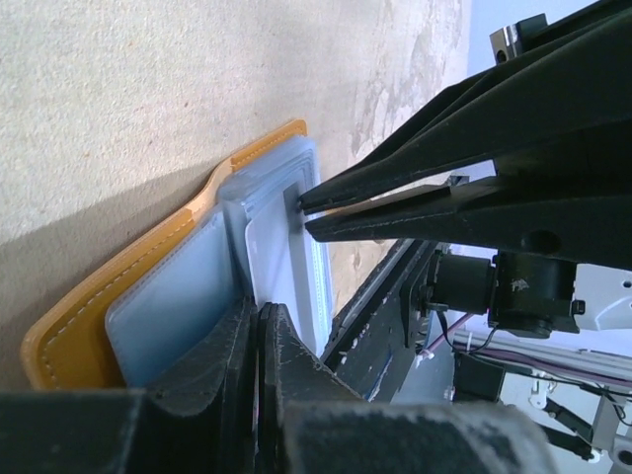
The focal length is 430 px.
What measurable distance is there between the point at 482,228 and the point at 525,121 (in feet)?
0.105

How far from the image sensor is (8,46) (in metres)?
0.085

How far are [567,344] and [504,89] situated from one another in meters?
0.780

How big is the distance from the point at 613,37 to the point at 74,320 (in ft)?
0.431

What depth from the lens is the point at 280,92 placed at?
0.185 m

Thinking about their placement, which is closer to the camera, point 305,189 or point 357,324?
point 305,189

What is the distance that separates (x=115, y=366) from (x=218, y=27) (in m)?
0.114

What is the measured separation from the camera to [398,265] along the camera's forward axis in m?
0.398

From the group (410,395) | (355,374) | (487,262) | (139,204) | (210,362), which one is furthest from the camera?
(410,395)

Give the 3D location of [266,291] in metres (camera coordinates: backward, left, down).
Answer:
(-0.153, 0.018, 0.020)

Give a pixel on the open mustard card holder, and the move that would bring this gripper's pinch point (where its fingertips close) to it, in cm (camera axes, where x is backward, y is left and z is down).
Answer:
(71, 341), offset (5.6, 3.6, -0.2)

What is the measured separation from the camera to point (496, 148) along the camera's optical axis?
116 millimetres

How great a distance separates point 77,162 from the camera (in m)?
0.102

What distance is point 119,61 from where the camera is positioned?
11.0cm

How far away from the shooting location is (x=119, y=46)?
0.110m

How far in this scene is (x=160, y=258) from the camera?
11.6cm

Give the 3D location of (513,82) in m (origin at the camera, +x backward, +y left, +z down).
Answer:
(-0.110, -0.049, -0.039)

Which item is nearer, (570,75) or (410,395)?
(570,75)
